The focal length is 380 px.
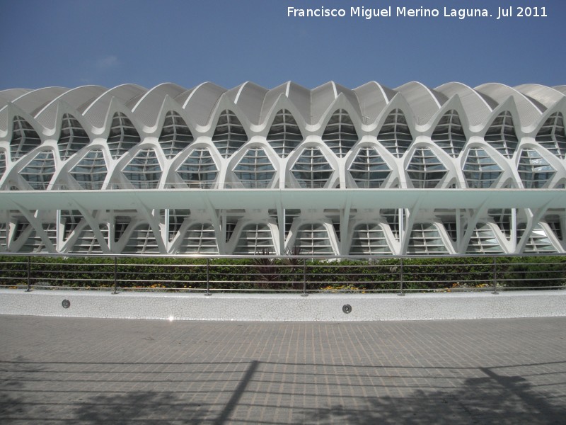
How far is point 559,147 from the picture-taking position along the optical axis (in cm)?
2820

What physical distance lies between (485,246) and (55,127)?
32.2 meters

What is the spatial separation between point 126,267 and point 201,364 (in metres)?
6.27

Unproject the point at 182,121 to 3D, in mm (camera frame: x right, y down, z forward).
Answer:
(-7757, -7045, 29156)

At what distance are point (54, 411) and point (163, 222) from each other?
22.2 metres

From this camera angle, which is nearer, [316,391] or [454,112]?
[316,391]

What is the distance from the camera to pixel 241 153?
90.2ft

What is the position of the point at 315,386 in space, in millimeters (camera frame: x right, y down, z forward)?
(393, 2122, 4598)

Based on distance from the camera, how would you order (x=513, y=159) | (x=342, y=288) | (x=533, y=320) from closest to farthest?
(x=533, y=320) < (x=342, y=288) < (x=513, y=159)

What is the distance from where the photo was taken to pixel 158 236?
2184cm

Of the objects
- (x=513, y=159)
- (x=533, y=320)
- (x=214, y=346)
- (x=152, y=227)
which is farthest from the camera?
(x=513, y=159)

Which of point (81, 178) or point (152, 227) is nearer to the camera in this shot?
point (152, 227)

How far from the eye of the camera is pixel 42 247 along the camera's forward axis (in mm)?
26891

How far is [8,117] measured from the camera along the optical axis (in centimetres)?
2848

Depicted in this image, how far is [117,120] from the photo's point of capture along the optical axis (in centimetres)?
2916

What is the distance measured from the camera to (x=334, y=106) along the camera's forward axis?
27344 mm

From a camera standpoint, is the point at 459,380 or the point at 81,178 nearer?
the point at 459,380

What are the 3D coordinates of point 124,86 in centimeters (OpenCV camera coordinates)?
(-1547, -1223, 3666)

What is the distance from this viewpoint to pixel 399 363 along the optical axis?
209 inches

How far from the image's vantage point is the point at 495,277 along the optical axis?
8500mm

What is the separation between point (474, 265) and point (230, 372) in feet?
20.3

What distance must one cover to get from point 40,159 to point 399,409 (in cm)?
3211

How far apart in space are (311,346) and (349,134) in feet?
81.6
